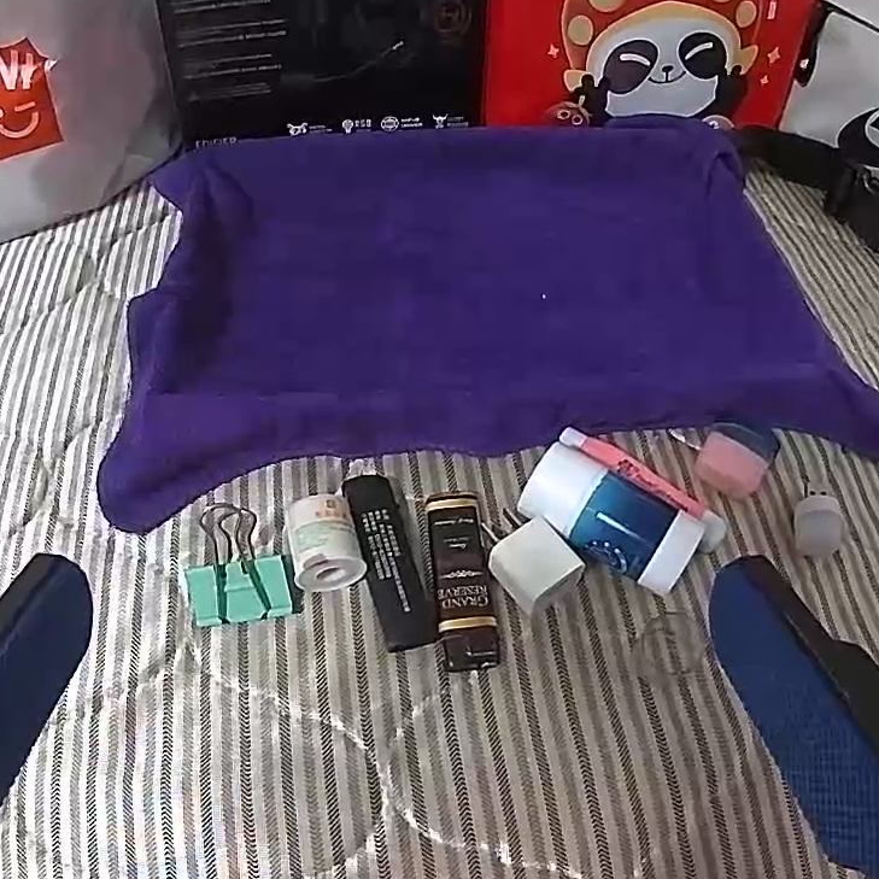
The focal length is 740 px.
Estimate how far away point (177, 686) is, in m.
0.268
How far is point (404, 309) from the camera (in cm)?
39.5
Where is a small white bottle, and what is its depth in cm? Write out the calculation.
Pixel: (323, 540)
Endpoints: (306, 498), (336, 590)
Size in the image = √((336 - 306)² + (590 - 498)²) = 97 px
Physical size ≈ 4.0 cm
Distance from the camera = focal length · physical size / size in the image = 740 · 4.0 / 97 = 30.5 cm
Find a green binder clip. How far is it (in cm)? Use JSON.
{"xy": [239, 589], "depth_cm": 28.5}
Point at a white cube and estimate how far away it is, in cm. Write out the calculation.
Pixel: (535, 564)
Endpoints: (504, 589), (563, 540)
Size in the image = √((563 - 504)² + (589 - 540)²) = 77 px
Physical size ≈ 3.1 cm
Distance from the camera = focal length · physical size / size in the image = 740 · 3.1 / 77 = 29.8 cm
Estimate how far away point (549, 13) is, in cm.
42.5
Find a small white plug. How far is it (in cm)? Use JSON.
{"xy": [815, 522], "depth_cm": 29.5}
